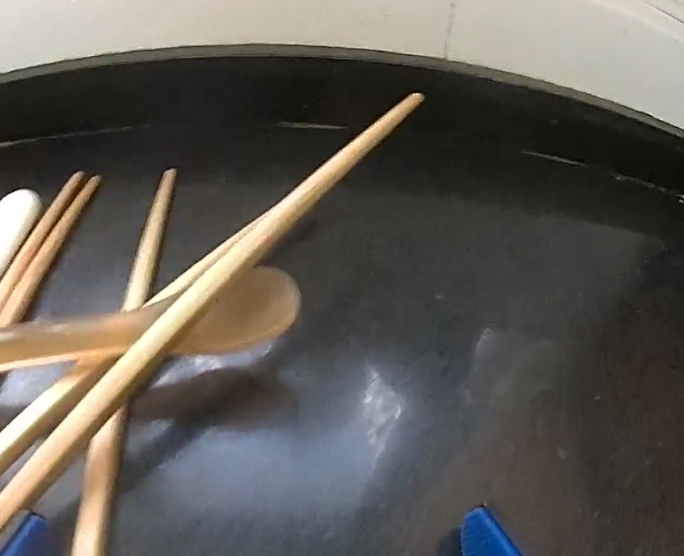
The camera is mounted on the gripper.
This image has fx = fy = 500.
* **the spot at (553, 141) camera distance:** 0.293 meters
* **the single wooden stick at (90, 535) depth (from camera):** 0.102 meters
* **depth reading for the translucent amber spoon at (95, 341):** 0.129 meters
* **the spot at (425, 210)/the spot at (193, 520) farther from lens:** The spot at (425, 210)
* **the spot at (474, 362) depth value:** 0.166 meters
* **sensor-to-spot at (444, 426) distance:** 0.146 meters
